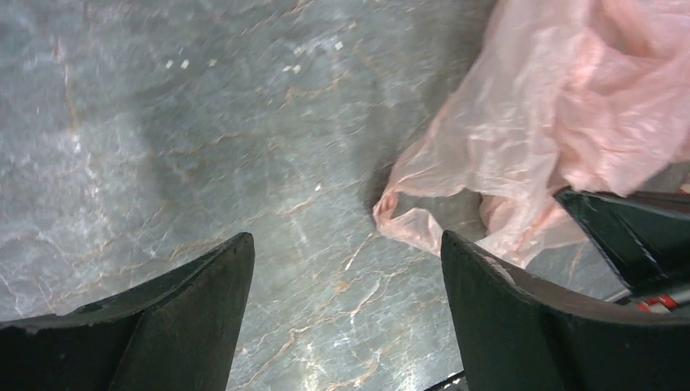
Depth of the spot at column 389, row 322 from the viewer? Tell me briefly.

That's 0.288 m.

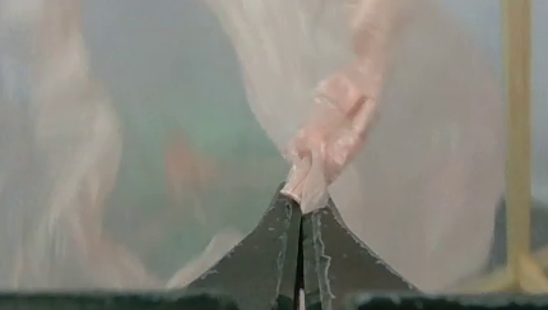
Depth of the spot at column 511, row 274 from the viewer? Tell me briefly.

That's 0.647 m.

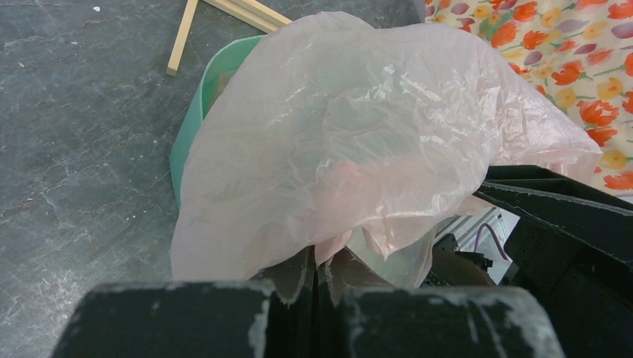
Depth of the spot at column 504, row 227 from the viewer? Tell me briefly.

That's 0.839 m.

